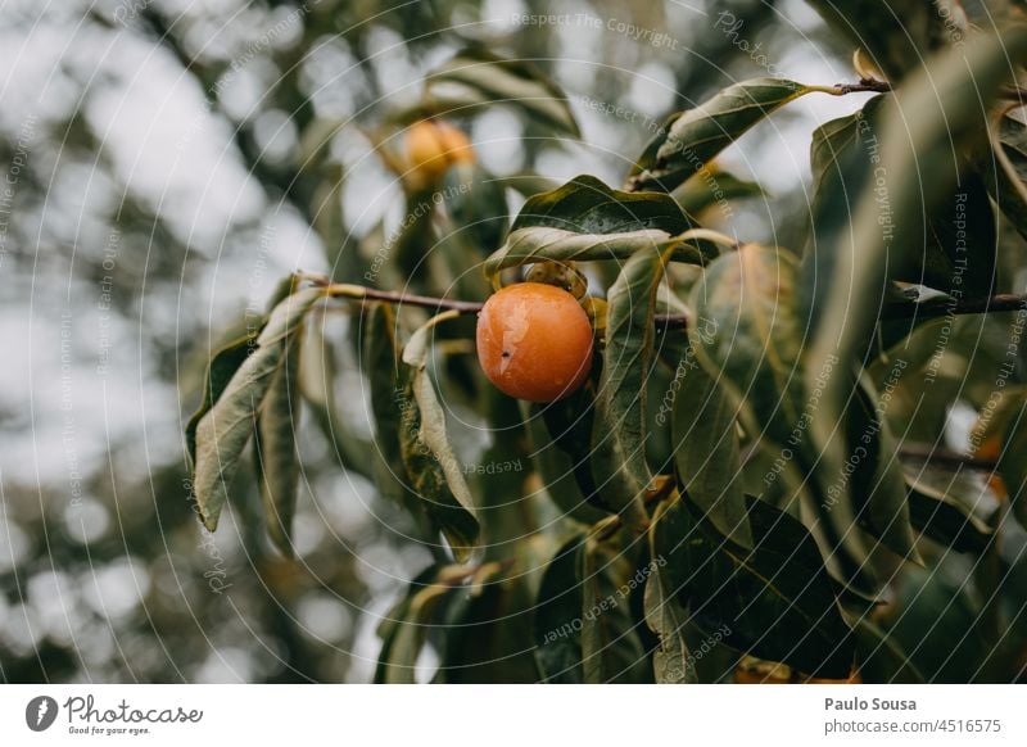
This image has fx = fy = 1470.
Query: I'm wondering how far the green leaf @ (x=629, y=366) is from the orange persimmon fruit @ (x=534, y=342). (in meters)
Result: 0.063
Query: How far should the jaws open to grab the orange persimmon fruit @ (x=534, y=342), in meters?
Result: 0.071
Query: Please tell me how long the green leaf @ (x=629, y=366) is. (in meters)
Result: 0.136
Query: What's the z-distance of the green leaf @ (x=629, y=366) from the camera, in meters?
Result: 0.794
